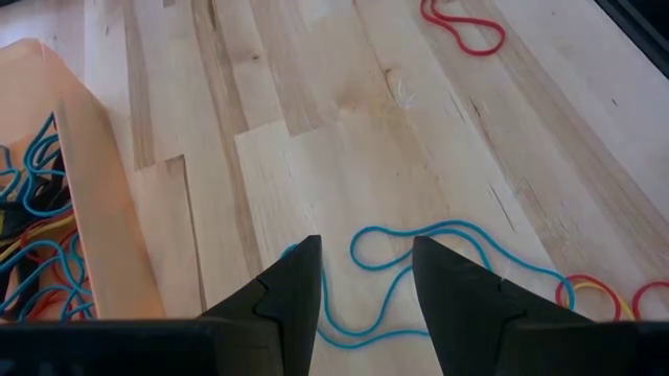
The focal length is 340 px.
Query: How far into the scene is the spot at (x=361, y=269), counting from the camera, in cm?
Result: 22.2 centimeters
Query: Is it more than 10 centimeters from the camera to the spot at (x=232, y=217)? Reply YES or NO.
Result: YES
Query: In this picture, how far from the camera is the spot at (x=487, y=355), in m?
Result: 0.064 meters
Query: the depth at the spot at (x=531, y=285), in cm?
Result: 20.4 centimeters
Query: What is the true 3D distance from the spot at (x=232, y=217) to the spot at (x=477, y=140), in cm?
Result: 18.7 centimeters
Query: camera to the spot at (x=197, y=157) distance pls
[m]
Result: 0.273 meters
